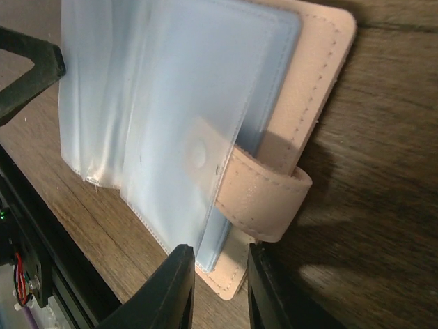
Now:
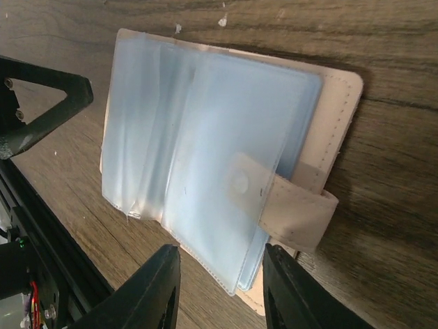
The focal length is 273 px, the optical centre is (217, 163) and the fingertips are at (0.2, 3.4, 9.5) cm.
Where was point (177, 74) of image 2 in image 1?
[134, 15]
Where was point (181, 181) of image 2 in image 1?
[137, 147]
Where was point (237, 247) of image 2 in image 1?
[193, 227]
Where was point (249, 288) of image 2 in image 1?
[211, 271]
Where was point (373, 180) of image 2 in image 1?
[361, 137]
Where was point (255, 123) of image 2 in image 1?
[215, 77]
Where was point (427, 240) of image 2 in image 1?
[426, 213]
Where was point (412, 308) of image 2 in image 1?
[400, 294]
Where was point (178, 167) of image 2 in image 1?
[135, 130]
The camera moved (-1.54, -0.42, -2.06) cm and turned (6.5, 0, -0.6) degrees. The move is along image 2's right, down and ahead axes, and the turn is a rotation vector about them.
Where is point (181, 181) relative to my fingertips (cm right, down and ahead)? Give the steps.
In image 1: (137, 147)
Lens distortion: small
Corrected for the turn = (137, 147) rotated by (-6.5, 0, 0.6) degrees = (137, 177)
Shift in x = 137 - 181 = -44 px
Pixels from centre = 137 - 217 = -80 px
Depth = (focal length · move right - pixels from centre · move ahead) / shift = (273 · (-1.54) - (-80) · (-2.06)) / (-44) = (-420.42 - 164.8) / (-44) = -585.22 / (-44) = 13.3 cm
Right of the camera = (x - centre x) · depth / focal length = (181 - 217) · 13.3 / 273 = -1.8 cm
Down from the camera = (y - centre y) · depth / focal length = (181 - 163) · 13.3 / 273 = 0.9 cm
From the fingertips = (right, down, depth) - fingertips = (-1.8, 0.9, 13.3) - (0.2, 3.4, 9.5) = (-2.0, -2.5, 3.8) cm
Between the fingers? no
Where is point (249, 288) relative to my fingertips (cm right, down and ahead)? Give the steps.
In image 1: (211, 271)
Lens distortion: small
Corrected for the turn = (211, 271) rotated by (-6.5, 0, 0.6) degrees = (209, 309)
Shift in x = 209 - 249 = -40 px
Pixels from centre = 209 - 217 = -8 px
Depth = (focal length · move right - pixels from centre · move ahead) / shift = (273 · (-1.54) - (-8) · (-2.06)) / (-40) = (-420.42 - 16.48) / (-40) = -436.9 / (-40) = 10.9 cm
Right of the camera = (x - centre x) · depth / focal length = (249 - 217) · 10.9 / 273 = 1.3 cm
Down from the camera = (y - centre y) · depth / focal length = (288 - 163) · 10.9 / 273 = 5.0 cm
From the fingertips = (right, down, depth) - fingertips = (1.3, 5.0, 10.9) - (0.2, 3.4, 9.5) = (1.1, 1.6, 1.4) cm
Between the fingers? no
